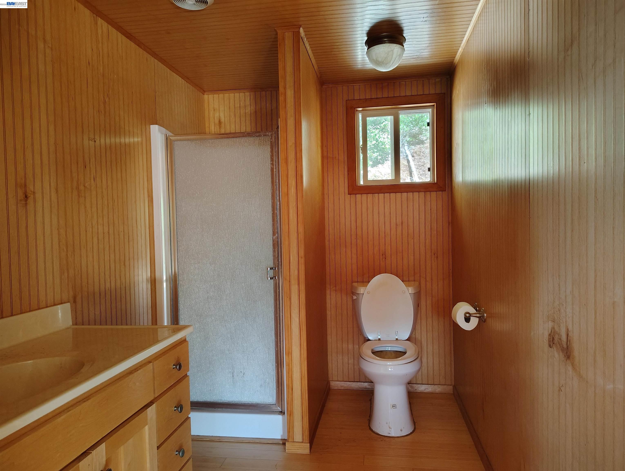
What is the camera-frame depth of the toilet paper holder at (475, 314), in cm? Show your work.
Opposite edges: (464, 313), (485, 313)
Physical span parallel to the image plane: about 11.1 cm
Span in the image = 485 - 464 = 21 px
Focal length: about 430 px
Distance = focal length * physical span / span in the image = 430 * 11.1 / 21 = 227.3 cm
